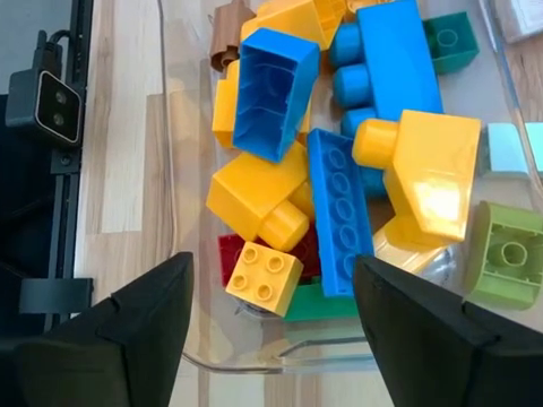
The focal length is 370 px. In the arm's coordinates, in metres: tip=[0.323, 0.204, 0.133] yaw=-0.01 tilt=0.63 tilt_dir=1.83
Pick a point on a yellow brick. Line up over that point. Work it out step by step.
Yellow brick: at (268, 270)
Going straight down, the gripper lands at: (292, 282)
Gap right in the image ≈ -0.013 m
Gap up in the image ≈ 0.007 m
Image right, in the arm's axes = (cos(yaw), sin(yaw)) = (cos(-0.01), sin(-0.01)) = (1.000, -0.010)
Image up, in the arm's axes = (-sin(yaw), cos(yaw)) = (0.010, 1.000)
Move = gap right × image right + gap up × image up = -0.013 × (1.000, -0.010) + 0.007 × (0.010, 1.000) = (-0.013, 0.007) m
Target = tip + move = (0.323, 0.204) + (-0.013, 0.007) = (0.310, 0.211) m
Length of the move = √((-0.013)² + 0.007²) = 0.015 m
Already lined up (within 0.02 m)? 0.015 < 0.02, so yes
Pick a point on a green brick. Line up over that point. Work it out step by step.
Green brick: at (509, 232)
Going straight down, the gripper lands at: (292, 282)
Gap right in the image ≈ 0.126 m
Gap up in the image ≈ 0.029 m
Image right, in the arm's axes = (cos(yaw), sin(yaw)) = (cos(-0.01), sin(-0.01)) = (1.000, -0.010)
Image up, in the arm's axes = (-sin(yaw), cos(yaw)) = (0.010, 1.000)
Move = gap right × image right + gap up × image up = 0.126 × (1.000, -0.010) + 0.029 × (0.010, 1.000) = (0.126, 0.028) m
Target = tip + move = (0.323, 0.204) + (0.126, 0.028) = (0.449, 0.232) m
Length of the move = √(0.126² + 0.028²) = 0.129 m
Already lined up (within 0.02 m)? 0.129 ≥ 0.02, so no
